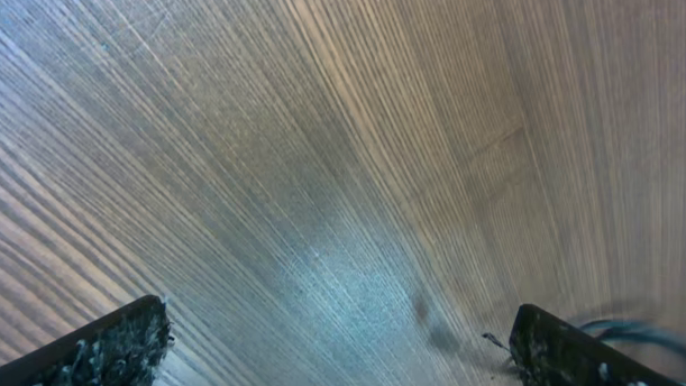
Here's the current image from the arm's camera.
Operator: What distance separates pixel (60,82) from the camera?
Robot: Somewhere near 5.4 inches.
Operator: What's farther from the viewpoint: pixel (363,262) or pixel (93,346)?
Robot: Pixel (363,262).
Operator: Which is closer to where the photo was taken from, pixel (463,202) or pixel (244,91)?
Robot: Pixel (244,91) is nearer.
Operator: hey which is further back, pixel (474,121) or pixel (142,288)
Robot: Pixel (474,121) is the more distant one.
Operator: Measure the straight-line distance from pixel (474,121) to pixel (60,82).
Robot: roughly 7.8 inches
